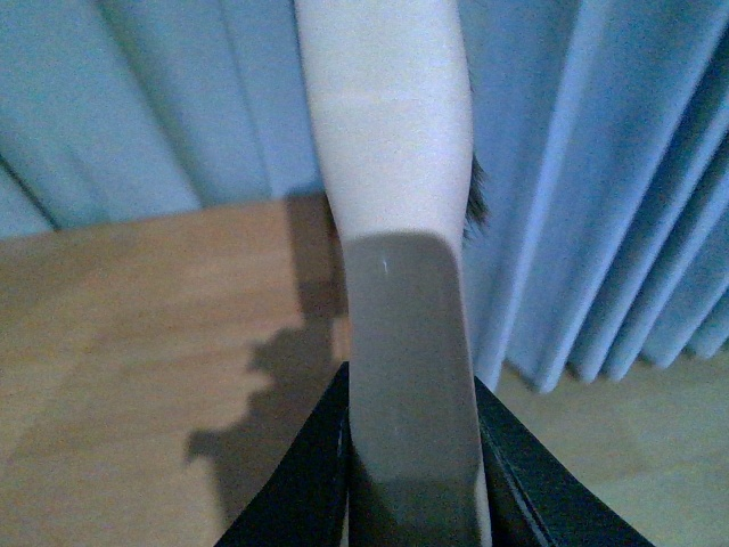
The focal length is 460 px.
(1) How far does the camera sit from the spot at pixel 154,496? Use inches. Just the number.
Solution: 13.0
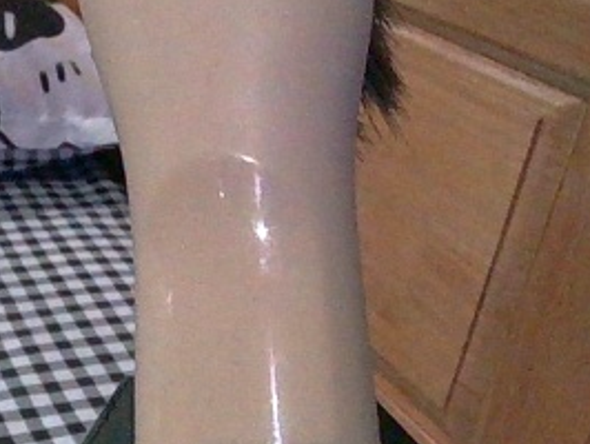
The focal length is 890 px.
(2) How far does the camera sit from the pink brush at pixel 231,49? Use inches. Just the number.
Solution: 3.6
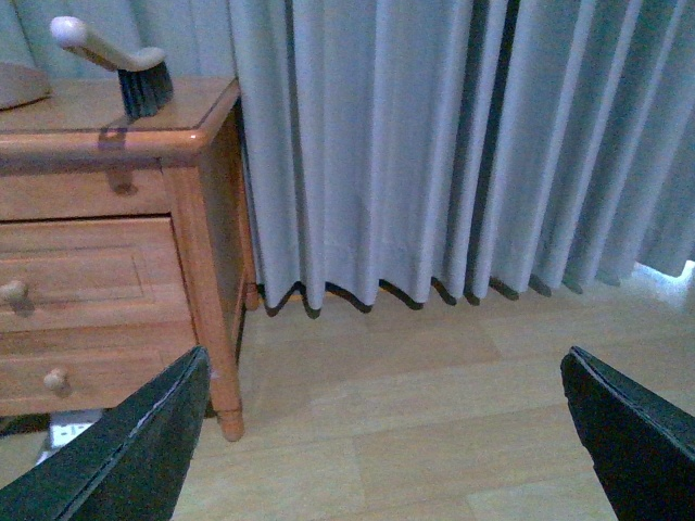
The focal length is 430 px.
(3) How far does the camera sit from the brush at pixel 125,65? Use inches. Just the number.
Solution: 19.0
